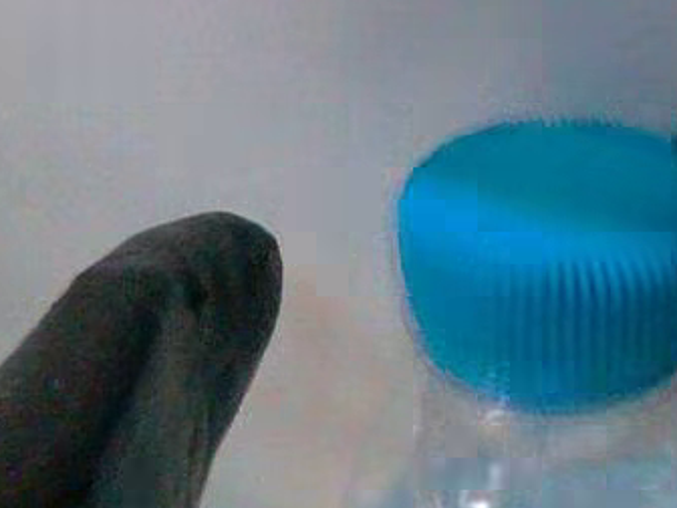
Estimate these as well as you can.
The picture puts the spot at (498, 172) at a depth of 0.081 m.
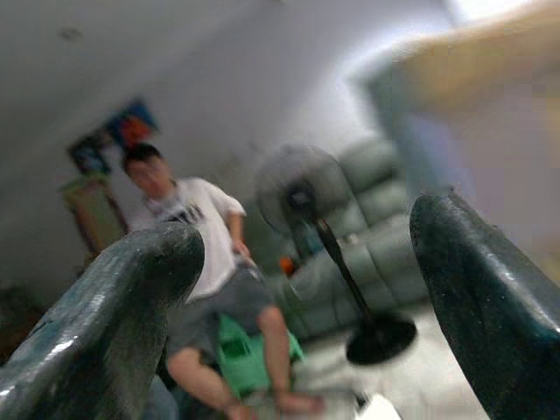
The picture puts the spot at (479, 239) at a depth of 0.070 m.
